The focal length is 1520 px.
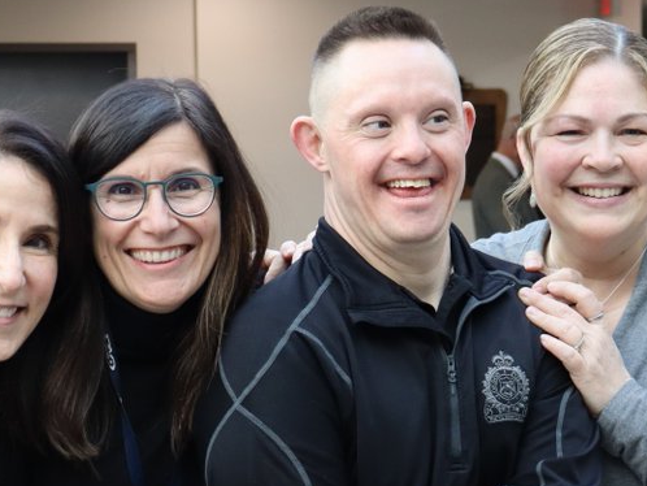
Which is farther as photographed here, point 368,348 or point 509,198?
point 509,198

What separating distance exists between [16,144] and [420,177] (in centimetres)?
48

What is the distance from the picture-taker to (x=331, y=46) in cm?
178

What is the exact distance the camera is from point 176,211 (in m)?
1.82

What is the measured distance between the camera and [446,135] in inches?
68.2

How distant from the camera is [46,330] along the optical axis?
188 cm

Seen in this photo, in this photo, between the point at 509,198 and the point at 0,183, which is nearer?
the point at 0,183

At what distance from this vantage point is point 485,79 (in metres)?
9.52

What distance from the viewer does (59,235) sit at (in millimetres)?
1817

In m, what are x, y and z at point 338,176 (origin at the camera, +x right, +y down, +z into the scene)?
(0.02, -0.08, 1.76)

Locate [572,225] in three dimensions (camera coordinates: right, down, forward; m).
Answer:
(0.31, -0.02, 1.92)

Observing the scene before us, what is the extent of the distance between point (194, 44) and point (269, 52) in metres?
0.54

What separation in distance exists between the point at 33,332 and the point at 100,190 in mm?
198

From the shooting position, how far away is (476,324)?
5.84 ft

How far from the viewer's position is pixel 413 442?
167 cm

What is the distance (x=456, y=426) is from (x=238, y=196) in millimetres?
415

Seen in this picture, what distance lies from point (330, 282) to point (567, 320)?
28 cm

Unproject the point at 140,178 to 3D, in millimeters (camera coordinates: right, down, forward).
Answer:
(-218, -76, 1824)

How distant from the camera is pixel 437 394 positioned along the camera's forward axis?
170 centimetres

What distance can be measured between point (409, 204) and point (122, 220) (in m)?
0.36
